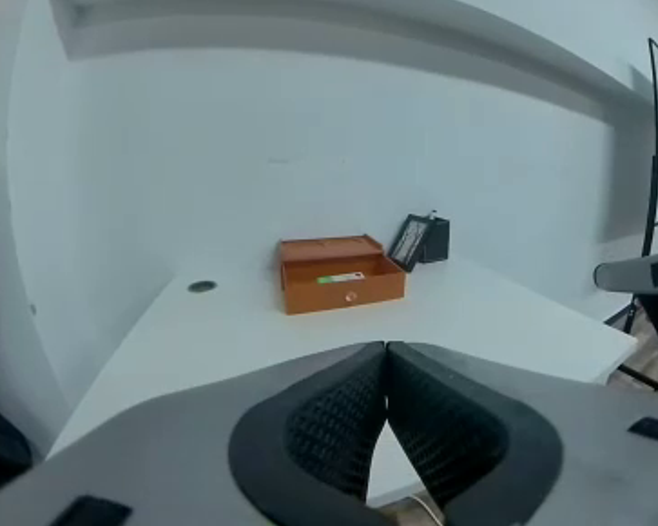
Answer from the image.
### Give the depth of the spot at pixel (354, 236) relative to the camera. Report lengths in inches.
32.9

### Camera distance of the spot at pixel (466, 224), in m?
0.911

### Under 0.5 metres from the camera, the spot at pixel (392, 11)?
No

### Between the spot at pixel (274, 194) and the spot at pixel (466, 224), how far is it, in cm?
67.8

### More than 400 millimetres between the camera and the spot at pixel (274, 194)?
Yes

